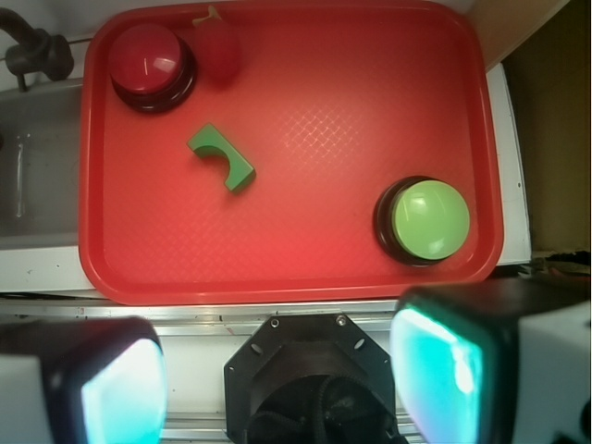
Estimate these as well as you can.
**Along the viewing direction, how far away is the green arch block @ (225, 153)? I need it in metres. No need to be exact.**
0.28

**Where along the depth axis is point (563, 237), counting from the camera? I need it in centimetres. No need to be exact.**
27

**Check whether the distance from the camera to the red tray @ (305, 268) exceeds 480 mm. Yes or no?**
No.

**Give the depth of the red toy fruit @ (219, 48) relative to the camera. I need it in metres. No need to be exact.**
0.28

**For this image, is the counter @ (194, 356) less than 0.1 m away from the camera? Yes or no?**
No.

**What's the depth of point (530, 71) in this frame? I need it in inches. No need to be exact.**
11

